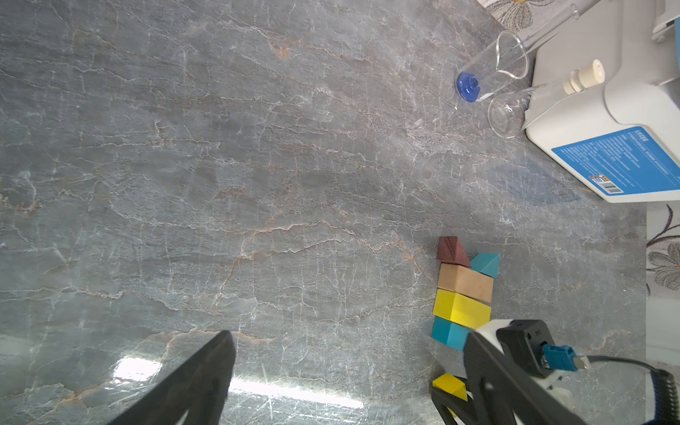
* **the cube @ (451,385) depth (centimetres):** 25.9
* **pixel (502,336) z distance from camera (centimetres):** 19.9
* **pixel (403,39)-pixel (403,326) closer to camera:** pixel (403,326)
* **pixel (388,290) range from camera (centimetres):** 26.7
